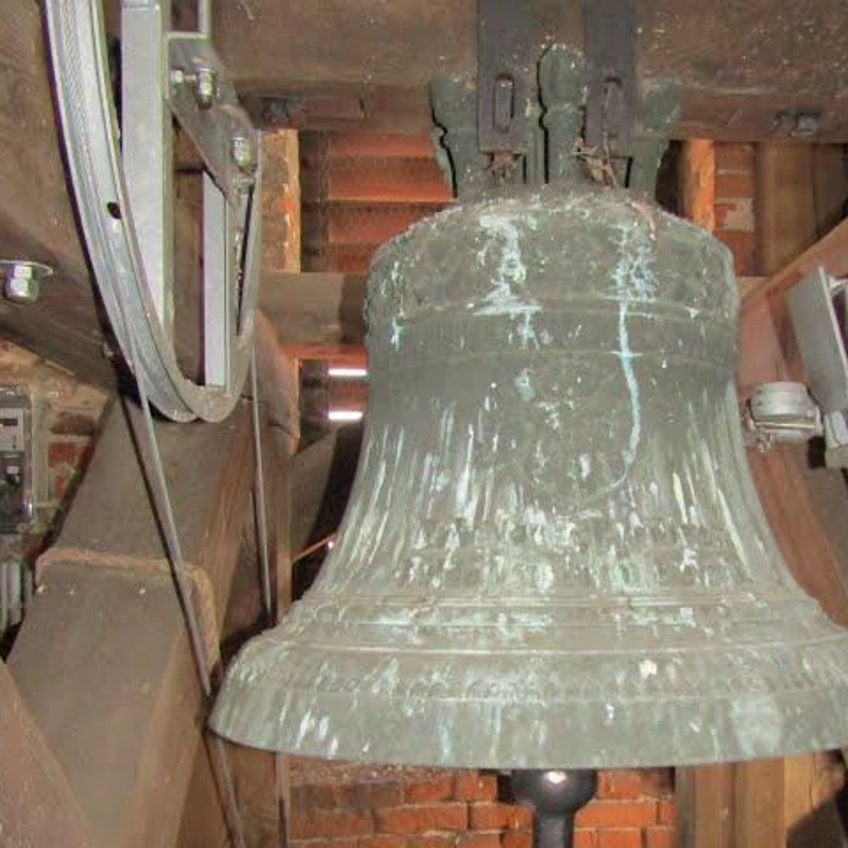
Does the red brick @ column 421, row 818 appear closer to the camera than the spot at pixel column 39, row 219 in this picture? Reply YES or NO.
NO

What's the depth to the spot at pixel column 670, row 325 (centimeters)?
216.1 cm from the camera.

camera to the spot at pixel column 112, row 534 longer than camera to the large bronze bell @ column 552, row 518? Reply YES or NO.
YES

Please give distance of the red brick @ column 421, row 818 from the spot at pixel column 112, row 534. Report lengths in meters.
That's roughly 2.102 m.

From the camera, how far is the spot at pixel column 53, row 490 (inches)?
That's 173.2 in.

